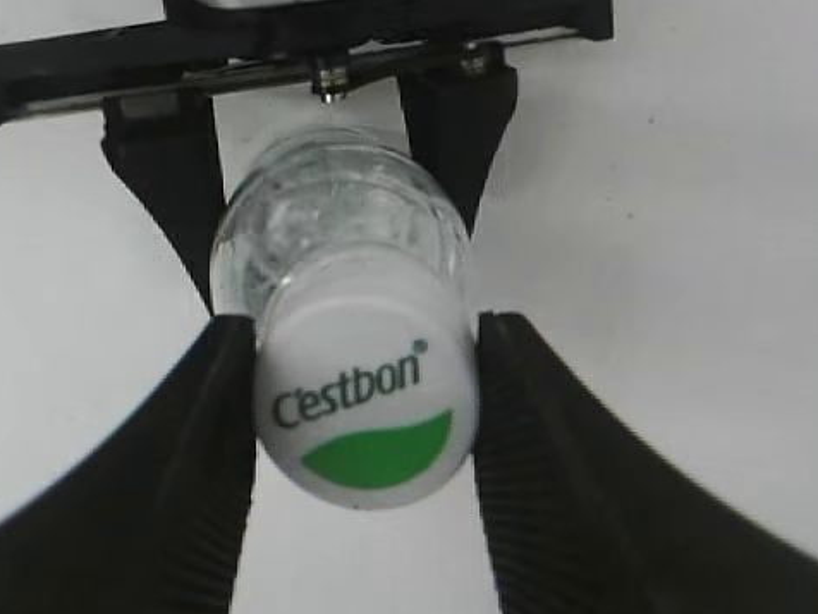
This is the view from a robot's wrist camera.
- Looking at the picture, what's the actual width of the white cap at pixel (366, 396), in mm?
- 28 millimeters
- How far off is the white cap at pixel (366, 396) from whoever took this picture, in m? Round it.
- 0.11 meters
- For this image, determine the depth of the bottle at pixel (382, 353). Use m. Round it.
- 0.10 meters
